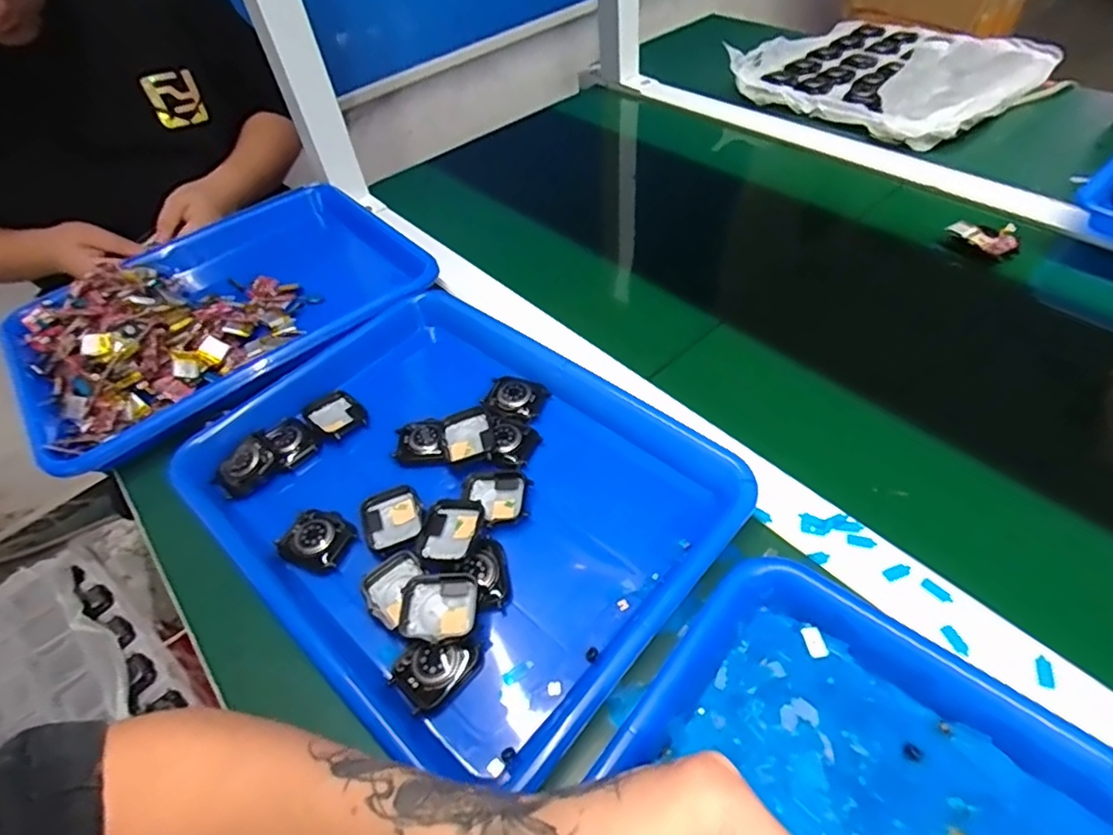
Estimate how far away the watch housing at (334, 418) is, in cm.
45.6
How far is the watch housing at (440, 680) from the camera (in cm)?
32.3
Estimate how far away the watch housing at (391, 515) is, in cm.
39.0
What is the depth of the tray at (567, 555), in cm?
41.0
